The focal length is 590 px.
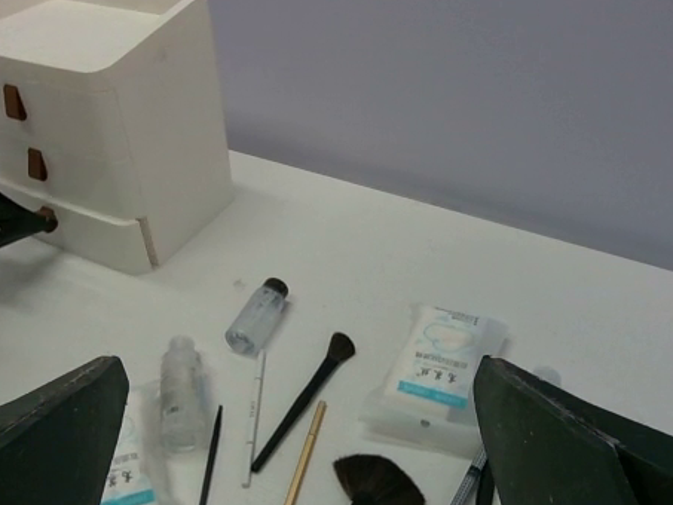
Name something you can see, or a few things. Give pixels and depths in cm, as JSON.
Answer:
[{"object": "tube", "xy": [259, 314], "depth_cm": 61.5}, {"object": "bottom drawer", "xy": [101, 235], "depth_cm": 67.7}, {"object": "fan brush", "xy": [376, 487], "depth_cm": 47.5}, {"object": "stick", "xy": [297, 479], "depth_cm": 48.4}]

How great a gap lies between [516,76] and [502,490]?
637 mm

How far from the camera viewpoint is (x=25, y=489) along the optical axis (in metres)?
0.091

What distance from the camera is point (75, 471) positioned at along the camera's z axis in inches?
4.33

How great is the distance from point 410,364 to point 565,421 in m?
0.452

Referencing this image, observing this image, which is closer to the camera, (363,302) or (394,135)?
(363,302)

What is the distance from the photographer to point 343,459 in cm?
49.9

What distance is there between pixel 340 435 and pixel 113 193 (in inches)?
13.93

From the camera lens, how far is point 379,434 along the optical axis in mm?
523

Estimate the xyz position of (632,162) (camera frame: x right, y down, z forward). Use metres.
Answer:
(0.333, -0.101, 0.687)

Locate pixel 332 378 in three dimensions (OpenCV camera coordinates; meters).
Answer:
(-0.005, 0.124, 0.575)

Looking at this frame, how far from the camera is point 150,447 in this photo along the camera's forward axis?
484mm

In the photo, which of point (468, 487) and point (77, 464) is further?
point (468, 487)

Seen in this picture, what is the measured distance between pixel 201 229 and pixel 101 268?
0.135 metres

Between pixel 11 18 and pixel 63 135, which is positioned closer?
pixel 63 135

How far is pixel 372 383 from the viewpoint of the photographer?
1.868ft

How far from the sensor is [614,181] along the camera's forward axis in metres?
0.709

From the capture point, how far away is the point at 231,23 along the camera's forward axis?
32.34 inches
